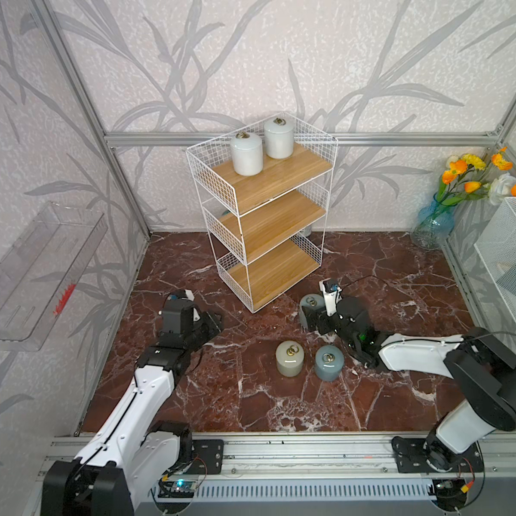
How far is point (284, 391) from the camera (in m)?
0.854
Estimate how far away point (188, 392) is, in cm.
85.1
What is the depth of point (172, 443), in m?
0.619
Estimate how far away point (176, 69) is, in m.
0.831
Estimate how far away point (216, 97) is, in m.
0.891
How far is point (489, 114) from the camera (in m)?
0.928
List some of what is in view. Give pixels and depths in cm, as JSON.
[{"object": "blue glass vase", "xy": [434, 225], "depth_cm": 111.1}, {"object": "aluminium base rail", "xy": [249, 458], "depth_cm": 76.3}, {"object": "orange and white flowers", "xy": [502, 185], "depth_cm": 85.8}]
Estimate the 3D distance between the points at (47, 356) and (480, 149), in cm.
135.9
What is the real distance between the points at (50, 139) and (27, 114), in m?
0.076
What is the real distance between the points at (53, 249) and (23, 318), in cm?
19.1
